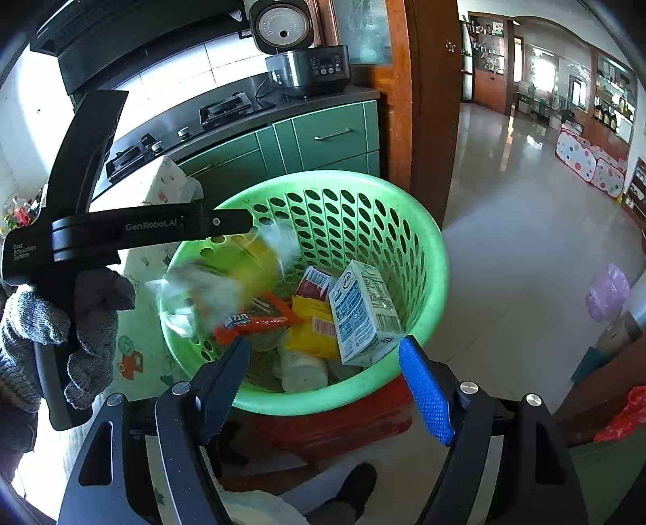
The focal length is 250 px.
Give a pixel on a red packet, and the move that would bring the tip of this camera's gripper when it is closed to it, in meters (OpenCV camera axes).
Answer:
(315, 278), offset (-0.010, -0.032, 0.215)

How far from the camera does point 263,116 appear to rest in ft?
2.087

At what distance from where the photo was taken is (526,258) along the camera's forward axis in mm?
1057

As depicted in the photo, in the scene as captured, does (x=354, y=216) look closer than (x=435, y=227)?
No

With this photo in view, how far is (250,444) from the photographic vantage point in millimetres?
719

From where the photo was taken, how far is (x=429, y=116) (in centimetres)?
70.6

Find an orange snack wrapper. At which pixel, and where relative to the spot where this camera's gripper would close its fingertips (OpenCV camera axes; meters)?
[258,318], offset (-0.068, 0.010, 0.127)

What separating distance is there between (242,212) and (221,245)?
121 mm

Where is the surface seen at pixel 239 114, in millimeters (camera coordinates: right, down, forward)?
(-290, -563, 707)

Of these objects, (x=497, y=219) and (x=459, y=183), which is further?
(x=459, y=183)

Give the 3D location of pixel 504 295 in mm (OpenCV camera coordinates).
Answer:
(869, 97, 952)

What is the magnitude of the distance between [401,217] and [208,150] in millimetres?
656

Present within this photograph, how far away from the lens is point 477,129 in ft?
7.593

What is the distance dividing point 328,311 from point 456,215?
4.531 ft

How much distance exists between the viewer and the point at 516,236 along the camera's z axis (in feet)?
3.819

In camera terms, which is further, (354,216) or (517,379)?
(517,379)

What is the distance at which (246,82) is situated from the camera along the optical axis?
889 millimetres

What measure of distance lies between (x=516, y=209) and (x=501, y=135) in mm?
1909

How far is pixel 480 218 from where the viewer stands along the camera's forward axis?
1.298 metres

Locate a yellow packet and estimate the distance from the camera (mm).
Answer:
(315, 327), 278 mm
